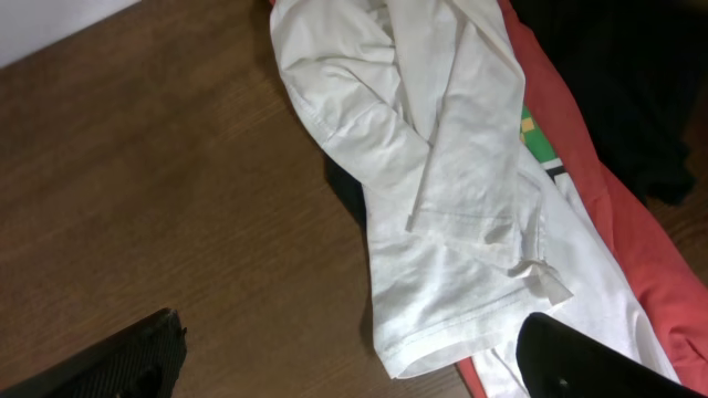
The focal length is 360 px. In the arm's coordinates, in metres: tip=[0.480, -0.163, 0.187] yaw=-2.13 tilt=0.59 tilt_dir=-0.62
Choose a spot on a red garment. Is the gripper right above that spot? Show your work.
Red garment: at (669, 291)
Where the gripper would land: (340, 279)
Offset right in the image: about 0.244 m
Offset up in the image: about -0.005 m
Image right, in the arm's axes = (cos(yaw), sin(yaw)) = (cos(-2.13), sin(-2.13)) = (-0.531, -0.848)
Image up, in the arm's axes = (-sin(yaw), cos(yaw)) = (0.848, -0.531)
Move = offset right * image right + offset up * image up = 0.244 * (-0.531, -0.848) + (-0.005) * (0.848, -0.531) = (-0.134, -0.204) m
Goal = tip + move = (0.480, -0.163) + (-0.134, -0.204) = (0.346, -0.367) m
Length of the move = sqrt((-0.134)^2 + (-0.204)^2) = 0.244 m
Lined up (within 0.02 m)? 0.244 >= 0.02, so no
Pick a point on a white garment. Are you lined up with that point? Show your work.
White garment: at (402, 73)
Where the gripper would land: (340, 279)
Offset right in the image: about 0.043 m
Offset up in the image: about 0.154 m
Image right, in the arm's axes = (cos(yaw), sin(yaw)) = (cos(-2.13), sin(-2.13)) = (-0.531, -0.848)
Image up, in the arm's axes = (-sin(yaw), cos(yaw)) = (0.848, -0.531)
Move = offset right * image right + offset up * image up = 0.043 * (-0.531, -0.848) + 0.154 * (0.848, -0.531) = (0.108, -0.118) m
Goal = tip + move = (0.480, -0.163) + (0.108, -0.118) = (0.588, -0.281) m
Length of the move = sqrt(0.108^2 + (-0.118)^2) = 0.160 m
Lined up (within 0.02 m)? 0.160 >= 0.02, so no
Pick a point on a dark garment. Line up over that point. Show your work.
Dark garment: at (625, 45)
Where the gripper would land: (340, 279)
Offset right in the image: about 0.239 m
Offset up in the image: about 0.198 m
Image right, in the arm's axes = (cos(yaw), sin(yaw)) = (cos(-2.13), sin(-2.13)) = (-0.531, -0.848)
Image up, in the arm's axes = (-sin(yaw), cos(yaw)) = (0.848, -0.531)
Move = offset right * image right + offset up * image up = 0.239 * (-0.531, -0.848) + 0.198 * (0.848, -0.531) = (0.041, -0.308) m
Goal = tip + move = (0.480, -0.163) + (0.041, -0.308) = (0.521, -0.471) m
Length of the move = sqrt(0.041^2 + (-0.308)^2) = 0.311 m
Lined up before the move (within 0.02 m)? 0.311 >= 0.02, so no
